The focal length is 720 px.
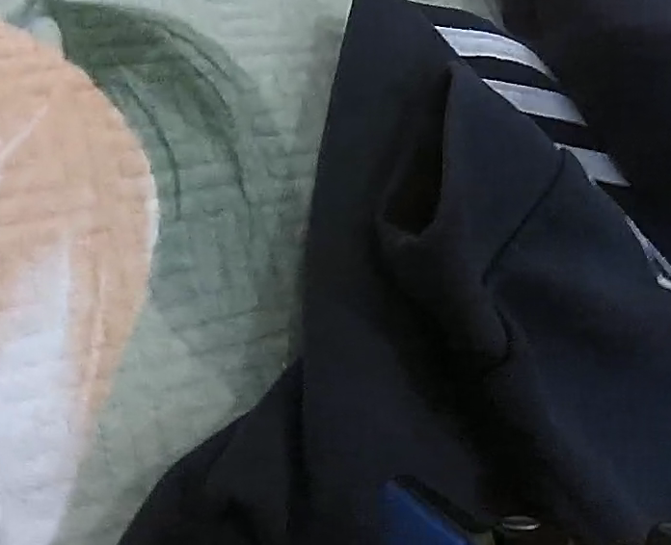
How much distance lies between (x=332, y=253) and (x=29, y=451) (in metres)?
0.103

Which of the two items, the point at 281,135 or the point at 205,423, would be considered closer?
the point at 205,423

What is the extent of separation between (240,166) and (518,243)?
9.0cm

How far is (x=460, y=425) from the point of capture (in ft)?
0.692

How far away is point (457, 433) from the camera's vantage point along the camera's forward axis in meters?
0.209

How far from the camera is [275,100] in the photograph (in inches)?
9.39

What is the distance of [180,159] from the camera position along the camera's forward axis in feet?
0.695

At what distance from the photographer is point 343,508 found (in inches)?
6.91

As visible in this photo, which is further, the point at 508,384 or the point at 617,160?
the point at 617,160

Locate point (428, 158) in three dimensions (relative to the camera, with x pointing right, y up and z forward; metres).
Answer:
(0.031, 0.037, 0.232)

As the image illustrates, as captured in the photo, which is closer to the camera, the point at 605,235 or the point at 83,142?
the point at 83,142

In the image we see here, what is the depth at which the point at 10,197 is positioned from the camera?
181 mm

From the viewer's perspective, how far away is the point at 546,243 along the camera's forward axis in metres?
0.229

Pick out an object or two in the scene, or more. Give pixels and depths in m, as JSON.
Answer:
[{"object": "navy garment", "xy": [561, 300], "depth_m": 0.225}]

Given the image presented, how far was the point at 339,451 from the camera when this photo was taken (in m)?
0.185

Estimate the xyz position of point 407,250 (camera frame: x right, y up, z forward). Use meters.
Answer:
(0.021, 0.006, 0.212)

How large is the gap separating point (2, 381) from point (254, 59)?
0.138m
